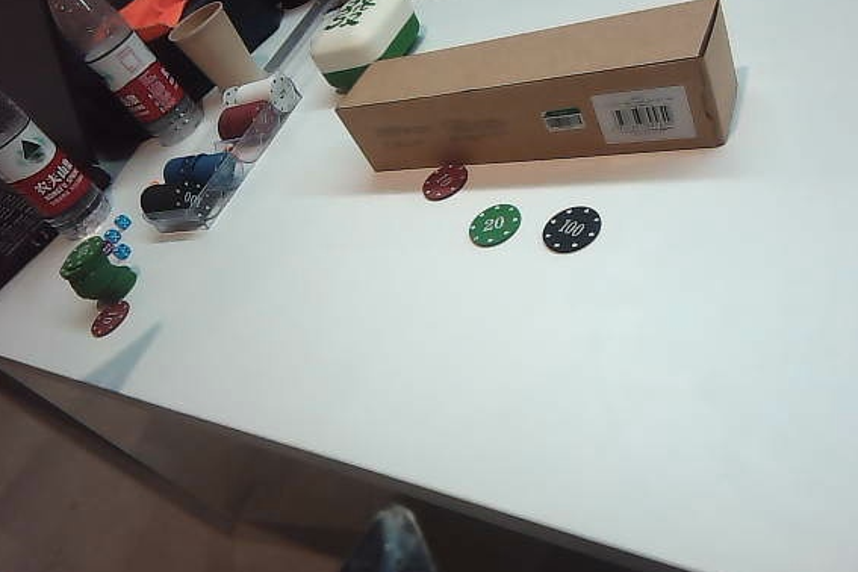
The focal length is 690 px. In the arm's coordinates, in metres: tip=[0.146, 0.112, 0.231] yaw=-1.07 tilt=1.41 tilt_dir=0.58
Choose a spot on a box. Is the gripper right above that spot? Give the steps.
Box: at (542, 88)
Spot straight below the gripper: below the image
Gap right in the image ~ -0.006 m
Gap up in the image ~ 0.367 m
Image right, in the arm's axes = (cos(yaw), sin(yaw)) = (cos(-1.07), sin(-1.07)) = (0.480, -0.877)
Image up, in the arm's axes = (-sin(yaw), cos(yaw)) = (0.877, 0.480)
Move = gap right * image right + gap up * image up = -0.006 * (0.480, -0.877) + 0.367 * (0.877, 0.480) = (0.319, 0.181) m
Target = tip + move = (0.146, 0.112) + (0.319, 0.181) = (0.465, 0.293) m
Length of the move = sqrt(0.319**2 + 0.181**2) = 0.367 m
Lined up (within 0.02 m)? 0.367 >= 0.02, so no
